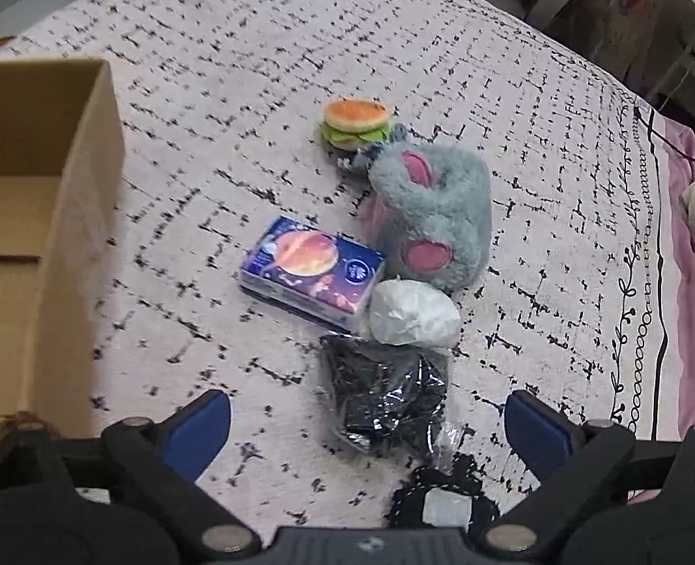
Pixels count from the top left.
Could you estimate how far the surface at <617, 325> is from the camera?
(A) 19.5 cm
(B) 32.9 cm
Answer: (B) 32.9 cm
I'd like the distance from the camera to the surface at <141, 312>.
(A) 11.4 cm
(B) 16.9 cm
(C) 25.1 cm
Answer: (C) 25.1 cm
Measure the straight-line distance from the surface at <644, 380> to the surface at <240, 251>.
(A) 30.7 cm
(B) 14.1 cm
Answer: (A) 30.7 cm
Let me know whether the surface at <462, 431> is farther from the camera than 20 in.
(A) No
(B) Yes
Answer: (A) No
